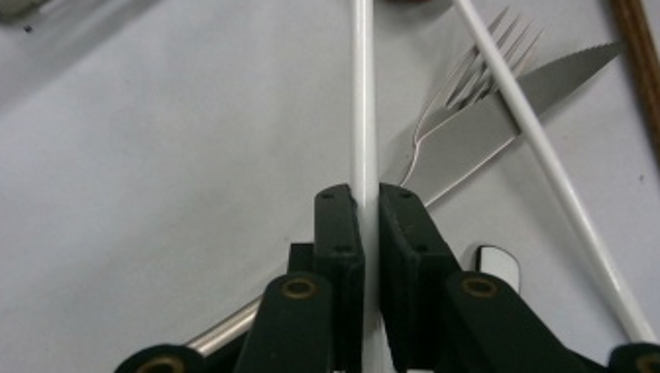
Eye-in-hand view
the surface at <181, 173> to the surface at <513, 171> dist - 13 centimeters
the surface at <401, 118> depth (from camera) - 17 centimeters
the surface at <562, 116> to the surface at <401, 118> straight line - 7 centimeters
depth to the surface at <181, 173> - 15 centimeters
